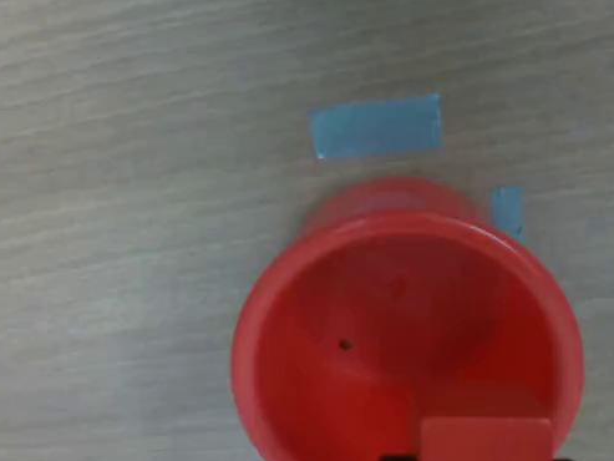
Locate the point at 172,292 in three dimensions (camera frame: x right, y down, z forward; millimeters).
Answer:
(-50, 23, 285)

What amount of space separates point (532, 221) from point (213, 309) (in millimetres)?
120

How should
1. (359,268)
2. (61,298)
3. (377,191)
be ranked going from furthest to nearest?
(61,298), (359,268), (377,191)

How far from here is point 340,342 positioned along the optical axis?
0.906ft

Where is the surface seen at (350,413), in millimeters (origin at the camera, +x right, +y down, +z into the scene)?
(15, 62, 259)

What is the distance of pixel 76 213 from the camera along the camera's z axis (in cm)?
27.8

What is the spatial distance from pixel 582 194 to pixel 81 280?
0.18m

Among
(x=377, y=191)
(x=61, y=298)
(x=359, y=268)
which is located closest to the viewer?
(x=377, y=191)

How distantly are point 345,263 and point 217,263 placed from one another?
0.05m

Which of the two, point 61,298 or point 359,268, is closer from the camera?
point 359,268

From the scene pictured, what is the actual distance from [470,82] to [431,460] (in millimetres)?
144

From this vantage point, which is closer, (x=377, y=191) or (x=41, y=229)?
(x=377, y=191)

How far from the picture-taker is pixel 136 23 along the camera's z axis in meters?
0.25

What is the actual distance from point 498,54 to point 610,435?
151mm

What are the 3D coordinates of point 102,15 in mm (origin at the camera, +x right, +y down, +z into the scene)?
(-67, -70, 254)

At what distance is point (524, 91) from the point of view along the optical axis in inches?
9.88

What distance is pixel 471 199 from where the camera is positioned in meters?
0.26

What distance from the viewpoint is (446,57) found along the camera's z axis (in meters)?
0.25

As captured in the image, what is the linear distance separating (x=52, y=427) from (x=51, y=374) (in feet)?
0.08

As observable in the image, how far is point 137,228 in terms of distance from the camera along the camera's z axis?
27.8 cm

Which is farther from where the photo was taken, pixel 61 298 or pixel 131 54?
pixel 61 298

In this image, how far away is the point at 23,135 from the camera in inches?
10.61

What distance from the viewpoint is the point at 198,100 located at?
26.1cm
